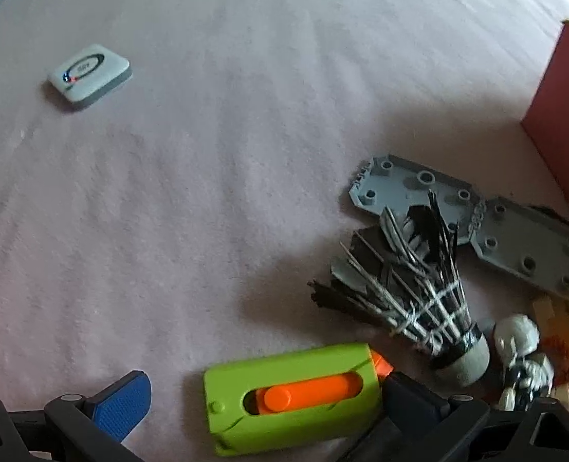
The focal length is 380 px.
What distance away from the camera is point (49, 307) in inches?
7.06

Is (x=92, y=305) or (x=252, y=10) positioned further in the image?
(x=252, y=10)

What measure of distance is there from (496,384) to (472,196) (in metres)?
0.10

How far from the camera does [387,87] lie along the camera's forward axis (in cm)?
25.2

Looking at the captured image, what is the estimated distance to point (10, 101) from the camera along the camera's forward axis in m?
0.31

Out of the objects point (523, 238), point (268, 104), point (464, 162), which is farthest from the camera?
point (268, 104)

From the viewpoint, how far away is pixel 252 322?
0.17 metres

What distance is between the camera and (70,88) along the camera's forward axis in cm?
27.5

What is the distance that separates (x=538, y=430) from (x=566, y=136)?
0.20m

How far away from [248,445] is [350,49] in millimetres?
283

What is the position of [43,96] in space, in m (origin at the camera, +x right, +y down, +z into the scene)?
(-0.222, -0.135, 0.295)

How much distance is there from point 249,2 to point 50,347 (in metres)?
0.35

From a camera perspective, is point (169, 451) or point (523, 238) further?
point (523, 238)

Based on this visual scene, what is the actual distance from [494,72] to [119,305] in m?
0.32

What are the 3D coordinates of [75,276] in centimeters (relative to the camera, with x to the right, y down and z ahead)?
(-11.5, 2.2, 18.8)

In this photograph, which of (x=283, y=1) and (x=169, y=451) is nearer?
(x=169, y=451)

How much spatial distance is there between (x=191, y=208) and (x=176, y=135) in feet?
0.21

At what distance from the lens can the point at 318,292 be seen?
0.504 feet

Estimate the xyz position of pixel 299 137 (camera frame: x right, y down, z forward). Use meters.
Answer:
(0.009, -0.057, 0.228)

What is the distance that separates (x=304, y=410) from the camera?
133 millimetres

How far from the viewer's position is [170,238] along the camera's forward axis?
0.20m

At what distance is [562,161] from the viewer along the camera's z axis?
7.78 inches

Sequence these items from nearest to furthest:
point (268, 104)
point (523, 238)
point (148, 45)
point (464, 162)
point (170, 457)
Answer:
point (170, 457) < point (523, 238) < point (464, 162) < point (268, 104) < point (148, 45)
